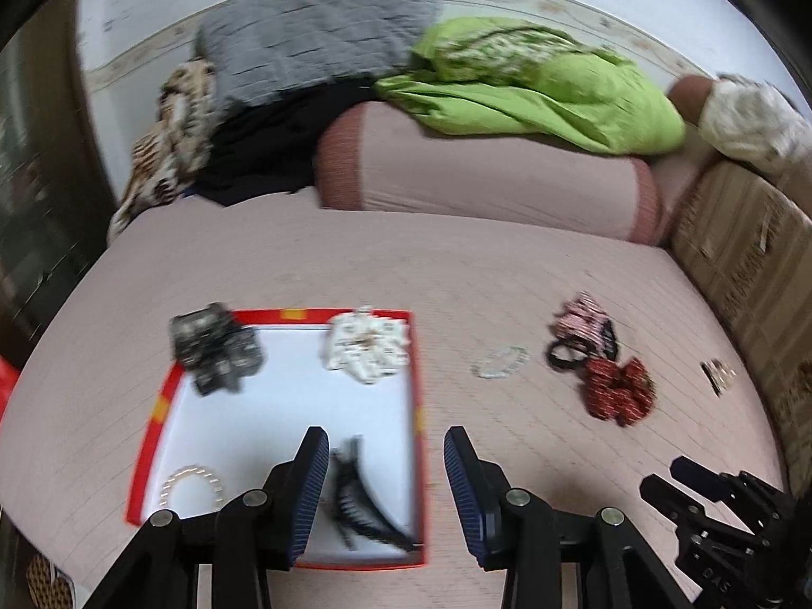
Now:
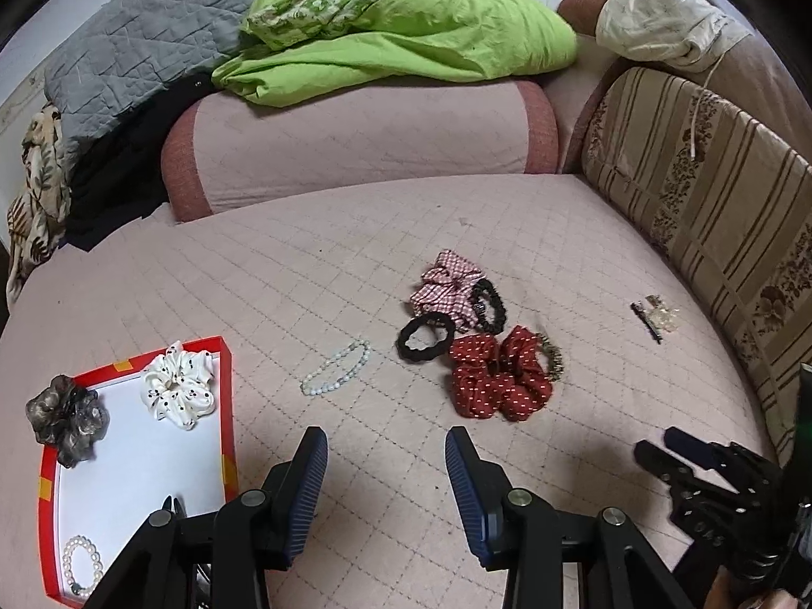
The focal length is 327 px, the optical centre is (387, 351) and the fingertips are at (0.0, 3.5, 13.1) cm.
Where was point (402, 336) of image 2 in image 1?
[550, 349]
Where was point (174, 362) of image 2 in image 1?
[364, 321]
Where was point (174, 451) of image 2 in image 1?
[350, 399]
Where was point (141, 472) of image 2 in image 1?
[304, 412]
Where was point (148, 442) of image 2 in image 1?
[315, 386]
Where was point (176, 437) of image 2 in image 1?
[352, 387]
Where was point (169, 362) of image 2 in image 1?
[360, 320]
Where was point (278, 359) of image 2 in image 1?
[453, 344]
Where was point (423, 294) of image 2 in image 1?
[567, 320]
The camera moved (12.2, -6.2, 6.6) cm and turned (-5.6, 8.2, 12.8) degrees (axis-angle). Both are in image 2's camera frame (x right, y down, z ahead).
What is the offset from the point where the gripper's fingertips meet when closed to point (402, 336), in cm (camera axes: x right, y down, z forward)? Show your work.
In image 1: (550, 349)
Lens distortion: too large to triangulate
Depth ≈ 31.5 cm
Right of the camera = (x - centre x) * depth / focal length = (402 - 387) * 31.5 / 327 = 1.4 cm
Down from the camera = (y - centre y) * depth / focal length = (336 - 351) * 31.5 / 327 = -1.4 cm
Offset = (right, down, depth) - fingertips = (1.4, -1.4, 31.5) - (0.0, 3.5, 13.1) = (1.4, -4.9, 18.4) cm
Between the fingers? no
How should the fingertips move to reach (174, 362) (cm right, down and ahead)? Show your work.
In image 1: (364, 321)
Lens distortion: too large to triangulate
Depth ≈ 26.1 cm
Right of the camera ≈ -20.2 cm
Down from the camera ≈ 1.0 cm
Offset = (right, down, depth) - fingertips = (-20.2, 1.0, 26.1) - (0.0, 3.5, 13.1) = (-20.2, -2.5, 13.0) cm
Between the fingers? no
